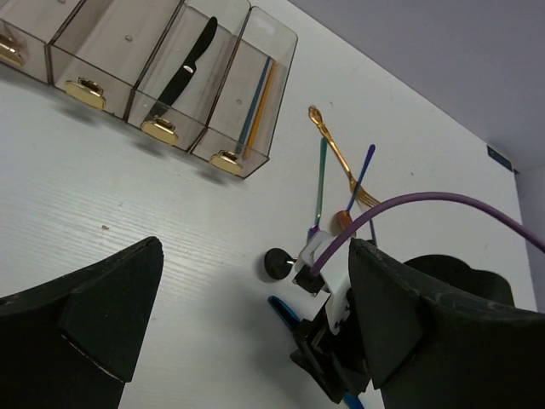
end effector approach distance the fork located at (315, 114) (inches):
14.9
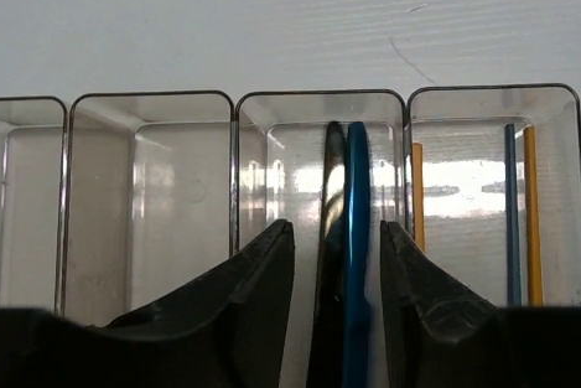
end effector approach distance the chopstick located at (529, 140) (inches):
4.3
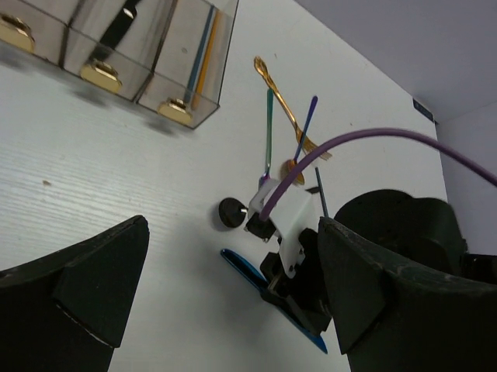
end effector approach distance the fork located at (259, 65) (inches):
15.3
